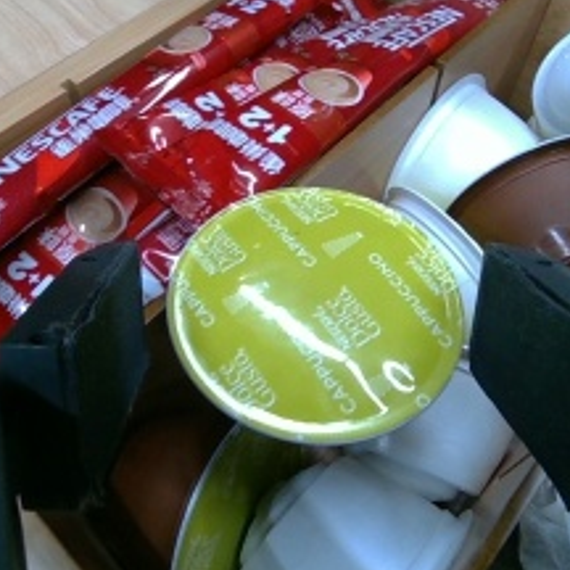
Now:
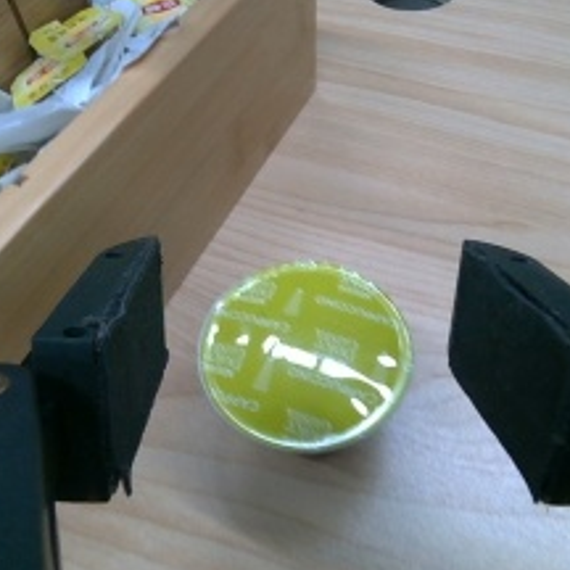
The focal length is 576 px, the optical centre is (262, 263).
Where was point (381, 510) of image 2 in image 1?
out of view
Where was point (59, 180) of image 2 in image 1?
out of view
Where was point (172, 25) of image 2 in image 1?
out of view
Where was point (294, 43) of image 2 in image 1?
out of view
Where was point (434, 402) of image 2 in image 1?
out of view
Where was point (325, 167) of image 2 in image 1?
out of view
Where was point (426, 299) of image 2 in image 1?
out of view
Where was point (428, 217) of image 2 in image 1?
out of view
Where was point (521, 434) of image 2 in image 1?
on the gripper
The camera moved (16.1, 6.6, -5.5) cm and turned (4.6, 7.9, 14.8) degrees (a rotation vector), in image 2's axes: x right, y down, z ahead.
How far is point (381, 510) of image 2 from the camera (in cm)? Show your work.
Same point in image 1: out of view, so can't triangulate
Depth by eye ≈ 15.3 cm
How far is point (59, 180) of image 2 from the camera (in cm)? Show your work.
Same point in image 1: out of view, so can't triangulate
Depth by eye ≈ 13.2 cm
